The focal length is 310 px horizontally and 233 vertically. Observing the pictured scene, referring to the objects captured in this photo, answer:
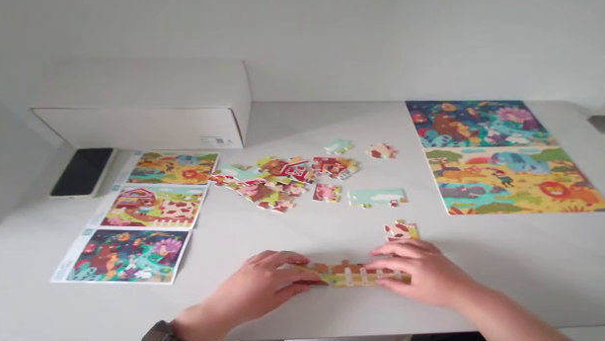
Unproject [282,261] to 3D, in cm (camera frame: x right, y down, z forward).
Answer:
(-2.9, 17.0, 42.0)

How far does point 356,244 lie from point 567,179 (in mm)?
493

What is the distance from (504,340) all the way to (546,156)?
56.5 cm

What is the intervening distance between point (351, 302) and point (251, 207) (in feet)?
0.93

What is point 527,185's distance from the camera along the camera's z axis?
23.53 inches

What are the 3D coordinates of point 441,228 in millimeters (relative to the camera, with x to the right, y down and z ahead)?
(247, 135, 518)

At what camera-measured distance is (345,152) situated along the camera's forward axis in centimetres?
69.0

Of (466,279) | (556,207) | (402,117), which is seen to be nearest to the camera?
(466,279)

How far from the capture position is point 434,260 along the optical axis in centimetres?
39.1

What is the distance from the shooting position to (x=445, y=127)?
0.76 meters

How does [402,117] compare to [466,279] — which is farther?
[402,117]

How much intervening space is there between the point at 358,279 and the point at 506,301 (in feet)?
0.66

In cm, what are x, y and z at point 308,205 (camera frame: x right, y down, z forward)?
(1.2, 8.6, 57.0)

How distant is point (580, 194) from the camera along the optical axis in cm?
57.6

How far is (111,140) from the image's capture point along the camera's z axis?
716 millimetres

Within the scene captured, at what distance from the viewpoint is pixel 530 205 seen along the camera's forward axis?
0.56 metres

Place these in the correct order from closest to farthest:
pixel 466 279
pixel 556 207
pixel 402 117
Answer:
pixel 466 279, pixel 556 207, pixel 402 117

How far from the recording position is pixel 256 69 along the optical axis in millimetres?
774

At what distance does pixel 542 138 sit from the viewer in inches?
28.26

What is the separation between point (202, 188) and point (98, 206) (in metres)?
0.18

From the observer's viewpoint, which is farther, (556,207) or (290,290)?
(556,207)

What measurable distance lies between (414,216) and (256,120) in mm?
467
